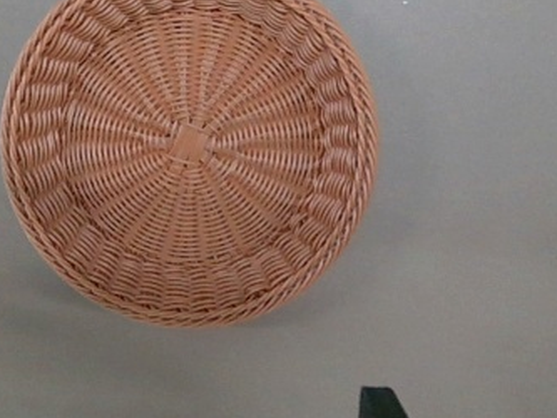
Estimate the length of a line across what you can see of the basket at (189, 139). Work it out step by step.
Physical span ~ 28.9 cm
Edge pixels: (0, 138), (375, 138)
Span in the image = 375 - 0 = 375 px
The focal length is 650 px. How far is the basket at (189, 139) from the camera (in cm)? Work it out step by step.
Distance from the camera = focal length * physical span / span in the image = 650 * 28.9 / 375 = 50.1 cm
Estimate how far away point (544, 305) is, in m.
0.59
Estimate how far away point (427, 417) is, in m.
0.61
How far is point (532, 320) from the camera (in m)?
0.59
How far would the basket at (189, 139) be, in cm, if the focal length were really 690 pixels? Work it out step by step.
Distance from the camera = focal length * physical span / span in the image = 690 * 28.9 / 375 = 53.2 cm
